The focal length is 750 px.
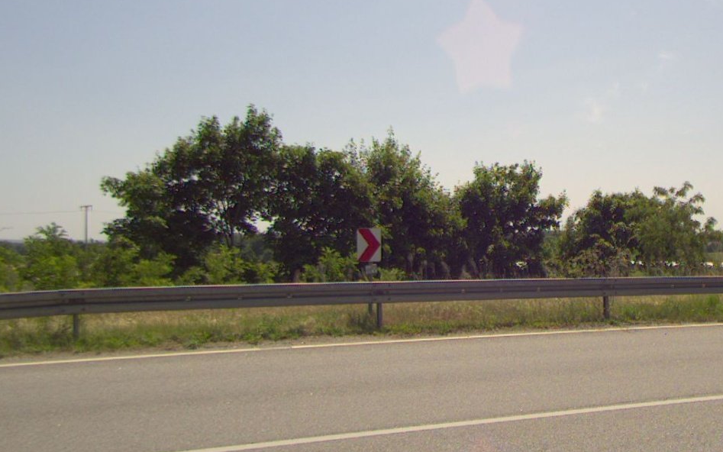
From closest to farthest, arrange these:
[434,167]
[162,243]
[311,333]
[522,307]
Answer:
[311,333]
[522,307]
[162,243]
[434,167]

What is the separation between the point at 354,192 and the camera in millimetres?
28917

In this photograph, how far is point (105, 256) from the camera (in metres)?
24.0

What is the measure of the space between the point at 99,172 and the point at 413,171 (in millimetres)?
11355

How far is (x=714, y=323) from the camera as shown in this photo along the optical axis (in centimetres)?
1127

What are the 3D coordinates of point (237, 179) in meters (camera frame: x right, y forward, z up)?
(-4.81, 32.02, 1.78)

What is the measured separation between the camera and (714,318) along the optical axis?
11.7 metres

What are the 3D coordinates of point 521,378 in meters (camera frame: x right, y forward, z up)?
(1.64, 7.57, -1.51)

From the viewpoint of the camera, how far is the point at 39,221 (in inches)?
974

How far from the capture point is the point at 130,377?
25.9 feet

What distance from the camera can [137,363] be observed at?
8.78 metres

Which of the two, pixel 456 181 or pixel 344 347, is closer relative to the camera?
pixel 344 347

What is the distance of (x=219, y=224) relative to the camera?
1155 inches

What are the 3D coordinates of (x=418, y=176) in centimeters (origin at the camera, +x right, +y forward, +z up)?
(244, 3165, 197)

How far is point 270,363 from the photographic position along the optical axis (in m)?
8.60

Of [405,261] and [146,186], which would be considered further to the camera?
[405,261]

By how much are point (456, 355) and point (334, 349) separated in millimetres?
1558

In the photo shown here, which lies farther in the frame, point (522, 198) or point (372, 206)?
point (522, 198)

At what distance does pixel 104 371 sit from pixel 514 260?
81.2 ft

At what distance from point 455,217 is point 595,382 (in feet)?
78.5

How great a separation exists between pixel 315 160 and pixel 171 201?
5.63 meters

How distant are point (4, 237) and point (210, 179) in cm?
756

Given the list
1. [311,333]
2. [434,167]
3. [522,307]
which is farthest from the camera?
[434,167]
